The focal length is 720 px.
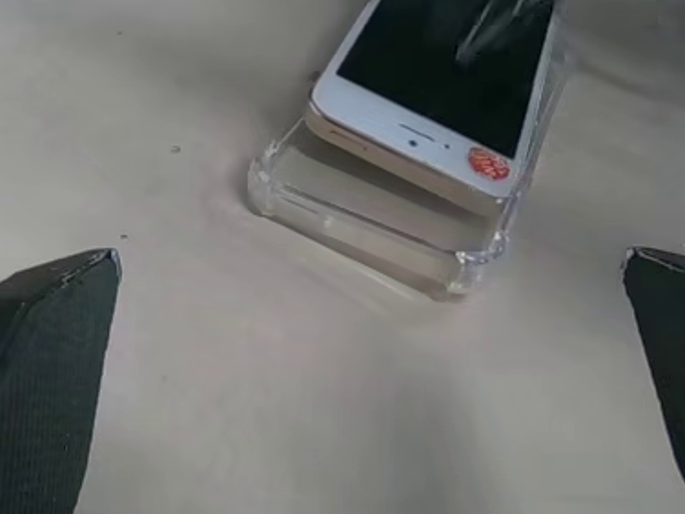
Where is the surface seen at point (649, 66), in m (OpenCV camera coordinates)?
(0.103, -0.064, 0.244)

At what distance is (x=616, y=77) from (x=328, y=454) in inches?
6.71

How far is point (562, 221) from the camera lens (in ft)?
0.587

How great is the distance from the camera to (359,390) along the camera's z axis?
0.433 ft

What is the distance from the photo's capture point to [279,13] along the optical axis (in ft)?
0.677

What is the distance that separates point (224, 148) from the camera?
0.165 meters

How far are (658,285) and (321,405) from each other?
0.196ft

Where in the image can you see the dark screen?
[439,26]

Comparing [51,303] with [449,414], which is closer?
[51,303]

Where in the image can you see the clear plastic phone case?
[363, 210]

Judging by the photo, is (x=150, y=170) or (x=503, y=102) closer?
(x=150, y=170)

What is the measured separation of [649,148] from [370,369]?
0.406 feet

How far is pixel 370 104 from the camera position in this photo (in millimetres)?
170

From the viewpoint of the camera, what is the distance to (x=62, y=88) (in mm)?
164

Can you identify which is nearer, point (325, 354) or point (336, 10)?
point (325, 354)

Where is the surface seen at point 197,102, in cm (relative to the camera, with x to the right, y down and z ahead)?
(-3.5, -3.8, 17.3)

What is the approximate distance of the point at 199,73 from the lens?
0.591 feet

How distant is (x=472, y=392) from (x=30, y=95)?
116 mm

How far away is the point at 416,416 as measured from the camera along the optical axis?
5.17 inches
